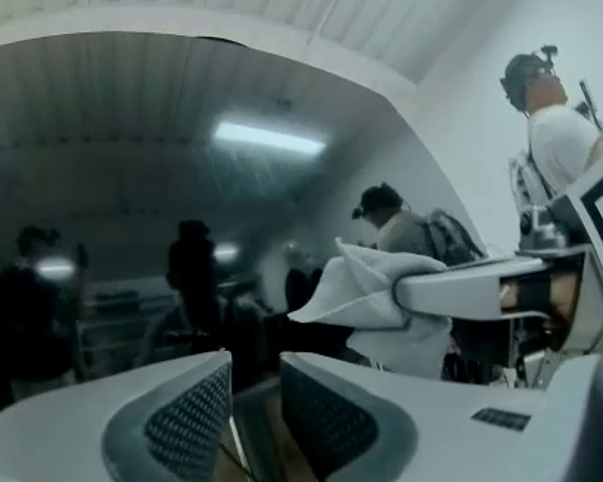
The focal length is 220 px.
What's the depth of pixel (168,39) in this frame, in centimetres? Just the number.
35.4
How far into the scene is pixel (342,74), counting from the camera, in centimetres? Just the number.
198.4
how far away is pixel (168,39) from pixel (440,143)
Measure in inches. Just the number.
110.6
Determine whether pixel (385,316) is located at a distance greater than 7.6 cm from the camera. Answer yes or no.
Yes.
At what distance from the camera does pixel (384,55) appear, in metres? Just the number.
1.979
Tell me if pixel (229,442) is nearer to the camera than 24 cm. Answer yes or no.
No.
